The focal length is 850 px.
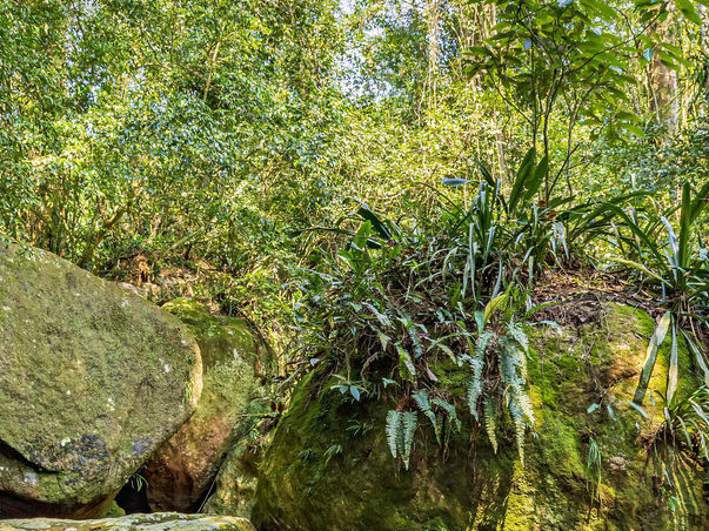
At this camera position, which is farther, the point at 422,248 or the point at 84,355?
the point at 84,355

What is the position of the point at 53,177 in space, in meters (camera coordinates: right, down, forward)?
(-2.75, -0.79, 7.84)

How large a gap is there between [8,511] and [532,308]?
438cm

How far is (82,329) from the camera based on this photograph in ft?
23.3

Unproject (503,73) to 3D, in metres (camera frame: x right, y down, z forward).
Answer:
(0.91, -1.16, 5.30)

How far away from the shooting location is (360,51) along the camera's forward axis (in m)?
15.7

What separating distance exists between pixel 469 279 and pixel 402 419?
3.23 feet

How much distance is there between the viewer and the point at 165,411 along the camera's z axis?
288 inches

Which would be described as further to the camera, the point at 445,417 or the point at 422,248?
the point at 422,248

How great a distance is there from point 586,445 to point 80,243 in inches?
251

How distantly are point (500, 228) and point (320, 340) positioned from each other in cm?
125

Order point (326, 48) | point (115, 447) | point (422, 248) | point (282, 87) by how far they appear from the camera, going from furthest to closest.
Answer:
point (326, 48)
point (282, 87)
point (115, 447)
point (422, 248)

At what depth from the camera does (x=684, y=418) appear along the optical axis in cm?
424

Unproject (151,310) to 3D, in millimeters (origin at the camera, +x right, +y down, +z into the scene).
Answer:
(-1847, 419, 7703)

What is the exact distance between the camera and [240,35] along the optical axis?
1055 cm

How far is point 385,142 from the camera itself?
1147 centimetres

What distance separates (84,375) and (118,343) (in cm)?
47

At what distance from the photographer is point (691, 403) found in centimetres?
424

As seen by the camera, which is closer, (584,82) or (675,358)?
(675,358)

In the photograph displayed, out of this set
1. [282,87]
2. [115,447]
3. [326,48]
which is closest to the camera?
[115,447]

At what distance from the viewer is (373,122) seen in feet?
41.8

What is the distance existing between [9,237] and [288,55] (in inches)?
235

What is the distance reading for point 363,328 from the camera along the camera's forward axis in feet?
15.5
